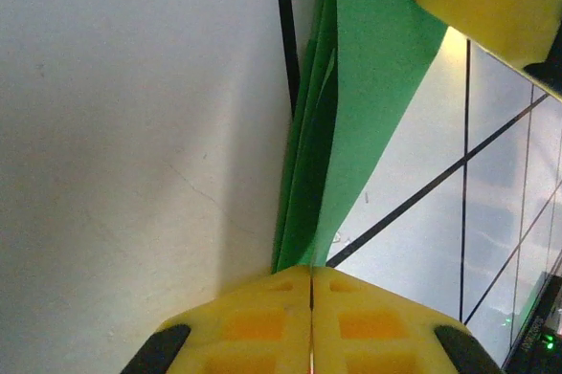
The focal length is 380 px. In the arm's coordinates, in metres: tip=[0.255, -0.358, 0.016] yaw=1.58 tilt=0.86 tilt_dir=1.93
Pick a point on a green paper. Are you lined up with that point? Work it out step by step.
Green paper: pixel (372, 58)
Where the gripper would land if lowered vertically: (290, 274)
Offset right in the picture ≈ 0.019 m
Offset up in the picture ≈ 0.055 m
Picture right, in the arm's axes = (cos(yaw), sin(yaw)) = (cos(1.58), sin(1.58)) = (-0.009, 1.000)
Picture up, in the arm's axes = (-sin(yaw), cos(yaw)) = (-1.000, -0.009)
Move = offset right · picture right + offset up · picture up = 0.019 · (-0.009, 1.000) + 0.055 · (-1.000, -0.009) = (-0.055, 0.019) m
Goal = tip + move = (0.255, -0.358) + (-0.055, 0.019) = (0.200, -0.339) m
Distance to move = √((-0.055)² + 0.019²) = 0.058 m
Lined up (within 0.02 m)? 0.058 ≥ 0.02, so no
